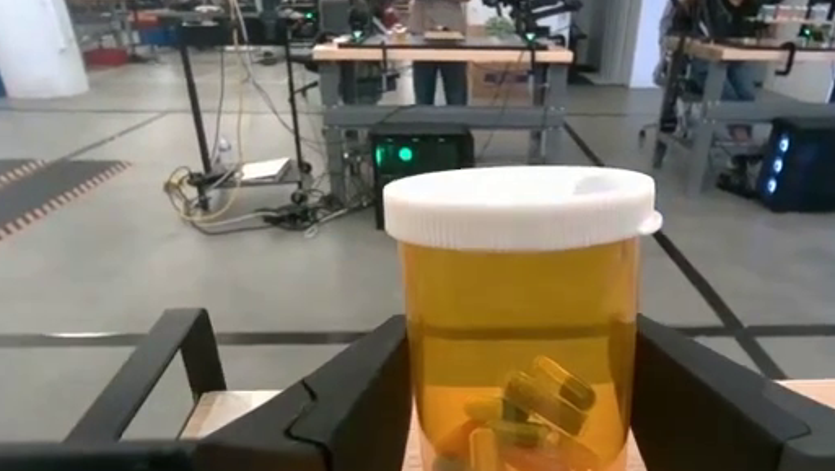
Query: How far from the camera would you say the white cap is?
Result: 7.7 cm
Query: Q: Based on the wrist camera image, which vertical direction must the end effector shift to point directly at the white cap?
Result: up
